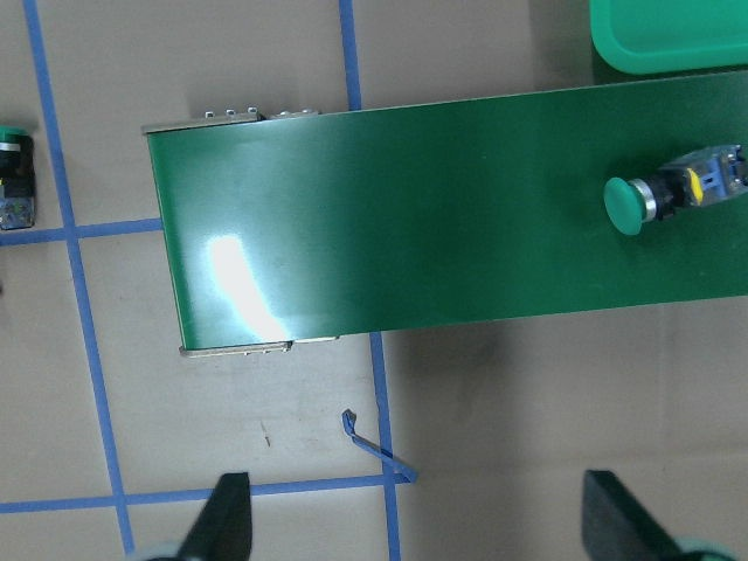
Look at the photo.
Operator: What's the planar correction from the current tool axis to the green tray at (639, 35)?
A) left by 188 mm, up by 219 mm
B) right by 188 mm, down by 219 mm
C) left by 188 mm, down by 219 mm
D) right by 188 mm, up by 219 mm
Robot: D)
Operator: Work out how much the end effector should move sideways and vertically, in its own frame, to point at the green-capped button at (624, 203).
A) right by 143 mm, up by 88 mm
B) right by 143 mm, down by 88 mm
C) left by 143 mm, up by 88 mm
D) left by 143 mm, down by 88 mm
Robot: A)
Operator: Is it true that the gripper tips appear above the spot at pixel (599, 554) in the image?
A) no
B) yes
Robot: B)
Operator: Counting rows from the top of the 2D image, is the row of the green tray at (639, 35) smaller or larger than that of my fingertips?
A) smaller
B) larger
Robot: A)
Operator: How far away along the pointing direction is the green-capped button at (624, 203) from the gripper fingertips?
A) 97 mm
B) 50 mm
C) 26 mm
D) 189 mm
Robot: D)
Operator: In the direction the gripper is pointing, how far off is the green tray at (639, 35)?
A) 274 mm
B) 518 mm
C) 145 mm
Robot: A)
